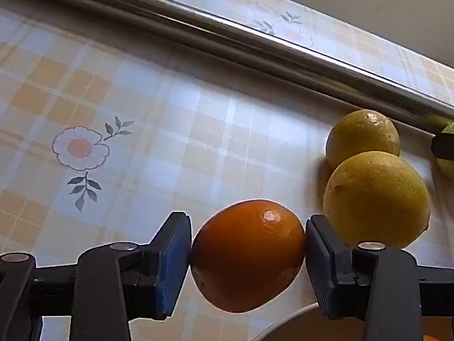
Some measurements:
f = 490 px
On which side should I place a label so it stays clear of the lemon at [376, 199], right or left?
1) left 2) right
1)
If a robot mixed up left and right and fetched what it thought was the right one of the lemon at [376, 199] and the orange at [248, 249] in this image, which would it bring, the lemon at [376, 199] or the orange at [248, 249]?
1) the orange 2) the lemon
1)
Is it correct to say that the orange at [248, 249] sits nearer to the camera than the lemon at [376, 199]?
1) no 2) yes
2)
